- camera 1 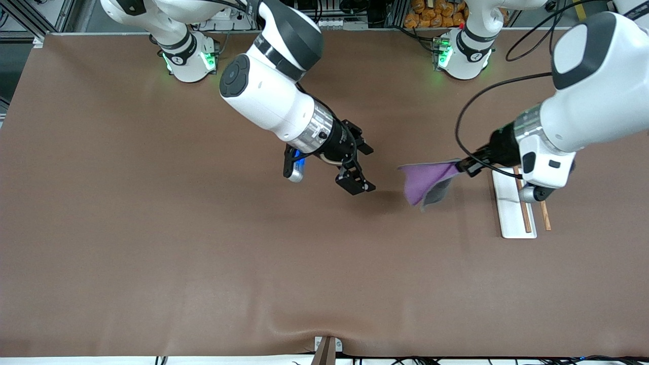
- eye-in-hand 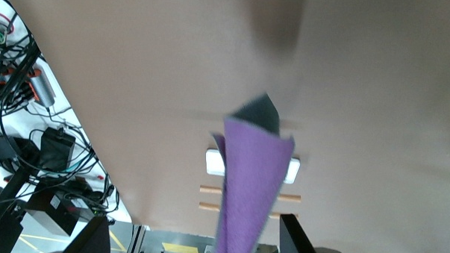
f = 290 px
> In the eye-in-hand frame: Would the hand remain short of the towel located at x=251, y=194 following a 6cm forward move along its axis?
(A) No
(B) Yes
(B)
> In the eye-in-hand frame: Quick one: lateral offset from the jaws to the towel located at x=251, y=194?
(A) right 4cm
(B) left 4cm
(A)
